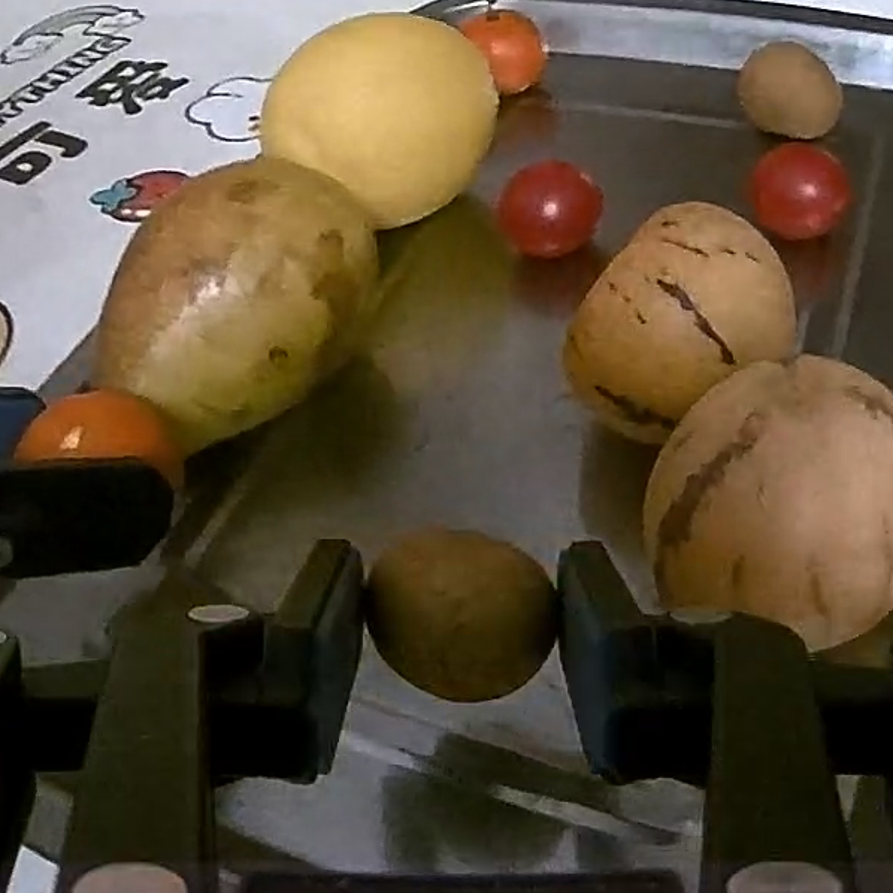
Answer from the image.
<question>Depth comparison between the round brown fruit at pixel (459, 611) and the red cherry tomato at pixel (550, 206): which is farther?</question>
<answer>the red cherry tomato</answer>
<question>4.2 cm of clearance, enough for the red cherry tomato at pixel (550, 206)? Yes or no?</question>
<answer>yes</answer>
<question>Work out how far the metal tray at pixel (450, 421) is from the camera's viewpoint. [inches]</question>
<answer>9.4 in</answer>
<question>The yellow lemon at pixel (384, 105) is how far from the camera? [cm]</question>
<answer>26.6 cm</answer>
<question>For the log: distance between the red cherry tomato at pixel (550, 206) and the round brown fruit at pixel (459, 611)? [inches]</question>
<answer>6.0 in</answer>
